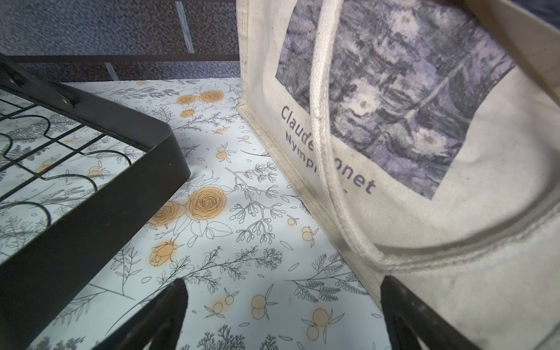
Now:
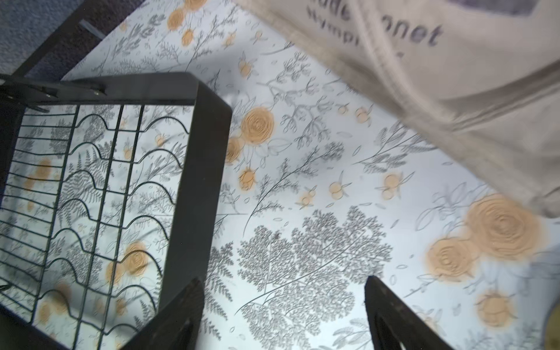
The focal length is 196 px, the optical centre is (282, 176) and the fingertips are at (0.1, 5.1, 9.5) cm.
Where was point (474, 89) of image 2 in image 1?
[398, 243]
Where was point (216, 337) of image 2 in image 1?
out of view
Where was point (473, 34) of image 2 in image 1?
[395, 196]
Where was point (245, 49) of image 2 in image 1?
[229, 141]
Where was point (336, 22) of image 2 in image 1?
[303, 149]
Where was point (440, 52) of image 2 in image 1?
[374, 201]
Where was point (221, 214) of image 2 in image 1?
[98, 287]
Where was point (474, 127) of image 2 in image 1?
[398, 275]
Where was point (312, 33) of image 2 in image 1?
[285, 152]
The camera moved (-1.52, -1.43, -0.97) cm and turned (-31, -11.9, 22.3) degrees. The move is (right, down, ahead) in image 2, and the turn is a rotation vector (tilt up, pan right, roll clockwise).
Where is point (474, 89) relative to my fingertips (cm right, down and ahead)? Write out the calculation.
Same point in image 1: (398, 243)
Lens distortion: small, but non-square pixels can throw off triangulation
Depth ≈ 11.6 cm
Right of the camera ≈ 11.4 cm
Down from the camera ≈ -4.8 cm
From the fingertips = (right, down, depth) - fingertips = (11.4, -4.8, 11.6) - (0.1, 5.1, 9.5) = (11.3, -9.9, 2.1) cm
Would the fingertips close on that exact spot? no
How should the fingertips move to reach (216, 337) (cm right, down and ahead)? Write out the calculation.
Same point in image 1: out of view, so can't triangulate
Depth ≈ 20.1 cm
Right of the camera ≈ -6.8 cm
Down from the camera ≈ 15.4 cm
From the fingertips = (right, down, depth) - fingertips = (-6.8, 15.4, 20.1) - (0.1, 5.1, 9.5) = (-6.9, 10.3, 10.6) cm
Would the fingertips close on that exact spot? no
